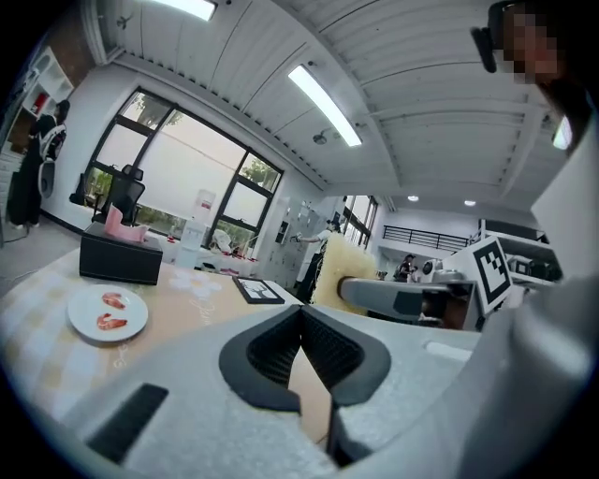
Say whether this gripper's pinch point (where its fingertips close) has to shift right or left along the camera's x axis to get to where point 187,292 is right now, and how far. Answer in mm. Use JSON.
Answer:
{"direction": "left", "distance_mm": 322}

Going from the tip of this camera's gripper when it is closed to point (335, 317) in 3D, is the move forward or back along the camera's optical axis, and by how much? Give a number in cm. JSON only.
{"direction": "back", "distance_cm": 2.6}

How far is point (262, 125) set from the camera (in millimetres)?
2329

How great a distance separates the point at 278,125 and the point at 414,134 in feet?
7.434

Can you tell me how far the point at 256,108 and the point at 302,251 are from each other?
9.626ft

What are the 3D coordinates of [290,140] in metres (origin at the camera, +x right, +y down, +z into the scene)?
(-0.184, -1.958, 2.581)

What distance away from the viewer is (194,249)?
71.35 inches

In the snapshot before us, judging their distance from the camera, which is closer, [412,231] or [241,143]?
[241,143]

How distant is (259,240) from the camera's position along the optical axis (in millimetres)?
2988

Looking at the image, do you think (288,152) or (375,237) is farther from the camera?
(375,237)

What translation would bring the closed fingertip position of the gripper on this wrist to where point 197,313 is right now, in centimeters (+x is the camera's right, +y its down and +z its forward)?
(-24.5, 12.9, 15.4)

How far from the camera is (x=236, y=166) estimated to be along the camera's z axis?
8.549 feet

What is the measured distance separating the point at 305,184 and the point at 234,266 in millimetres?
2525

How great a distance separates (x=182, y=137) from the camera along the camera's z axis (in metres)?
1.817

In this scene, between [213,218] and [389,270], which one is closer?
[213,218]

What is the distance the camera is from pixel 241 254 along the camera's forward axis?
2.790 m

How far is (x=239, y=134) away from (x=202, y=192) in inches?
56.63

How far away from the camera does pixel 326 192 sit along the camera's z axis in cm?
383.7

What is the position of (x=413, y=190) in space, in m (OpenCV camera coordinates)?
(2.196, -0.885, 2.236)

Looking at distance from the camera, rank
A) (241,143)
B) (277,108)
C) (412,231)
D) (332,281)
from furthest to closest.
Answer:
(412,231) > (241,143) > (277,108) > (332,281)

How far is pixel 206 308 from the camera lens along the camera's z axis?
0.987 ft

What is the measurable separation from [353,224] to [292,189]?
267.1 centimetres

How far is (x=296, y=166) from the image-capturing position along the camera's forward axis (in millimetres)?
3093

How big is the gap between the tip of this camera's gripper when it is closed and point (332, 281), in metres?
0.035

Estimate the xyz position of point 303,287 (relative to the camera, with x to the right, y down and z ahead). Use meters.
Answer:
(0.078, 0.987, 2.601)

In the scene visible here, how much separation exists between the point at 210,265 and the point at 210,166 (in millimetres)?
1833

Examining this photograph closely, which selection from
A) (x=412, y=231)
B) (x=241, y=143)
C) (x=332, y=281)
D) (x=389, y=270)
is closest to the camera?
(x=332, y=281)
